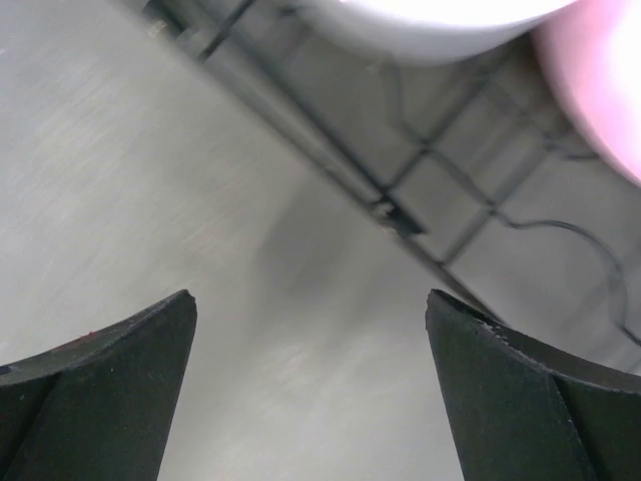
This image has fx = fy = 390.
If the jaws kept going straight ahead, would they pass within 4 cm of the white bowl @ x=431, y=21? Write 1 for yes and 0 for no.
=> 0
How far forward must the end effector still travel before its fingertips draw even with the white bowl @ x=431, y=21?
=> 5.4 cm
